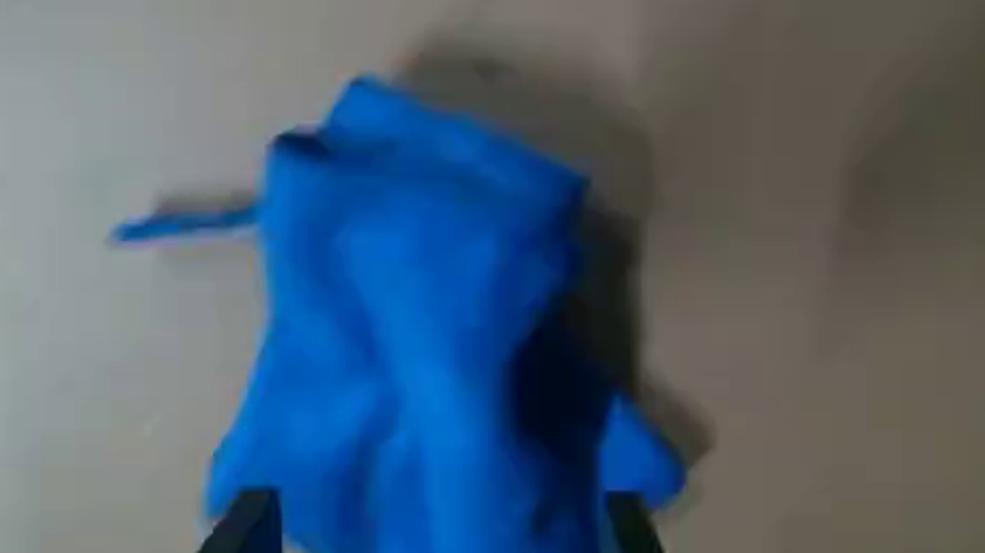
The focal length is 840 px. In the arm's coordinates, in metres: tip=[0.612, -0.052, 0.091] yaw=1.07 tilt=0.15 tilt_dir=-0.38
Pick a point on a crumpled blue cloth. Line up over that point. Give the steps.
Crumpled blue cloth: pixel (422, 375)
Where the gripper would land: (452, 402)
Offset right in the image: about -0.007 m
Offset up in the image: about 0.006 m
Image right, in the arm's axes = (cos(yaw), sin(yaw)) = (cos(1.07), sin(1.07)) = (0.480, 0.877)
Image up, in the arm's axes = (-sin(yaw), cos(yaw)) = (-0.877, 0.480)
Move = offset right * image right + offset up * image up = -0.007 * (0.480, 0.877) + 0.006 * (-0.877, 0.480) = (-0.009, -0.003) m
Target = tip + move = (0.612, -0.052) + (-0.009, -0.003) = (0.603, -0.055) m
Distance to move = sqrt((-0.009)^2 + (-0.003)^2) = 0.009 m
Already lined up (within 0.02 m)? 0.009 < 0.02, so yes
